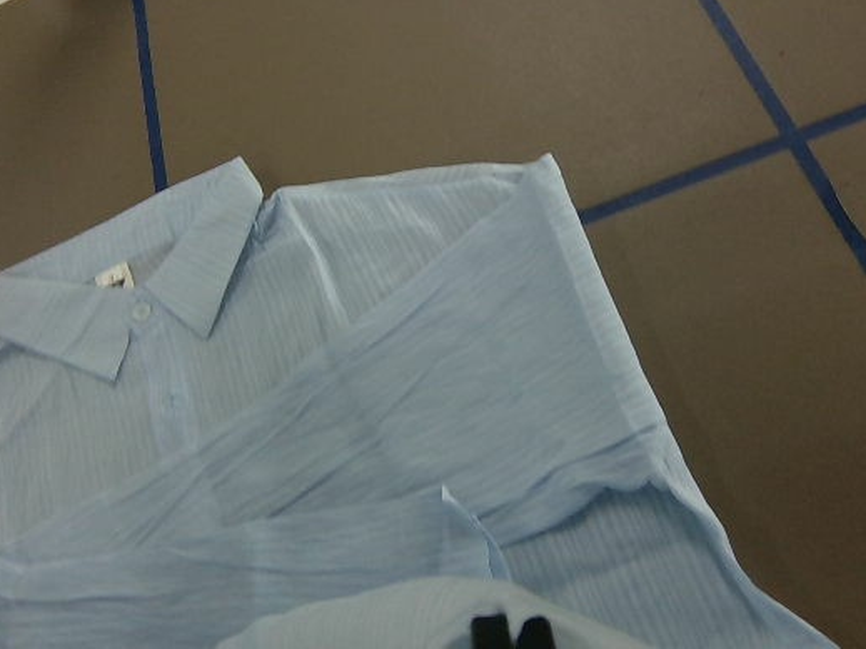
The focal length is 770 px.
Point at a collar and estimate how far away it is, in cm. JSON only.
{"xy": [72, 322], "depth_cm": 52.0}
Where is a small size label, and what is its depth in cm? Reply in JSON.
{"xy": [117, 277], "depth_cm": 52.9}
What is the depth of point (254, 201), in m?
0.53
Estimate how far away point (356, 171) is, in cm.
52.1
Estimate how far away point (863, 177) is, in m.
0.43
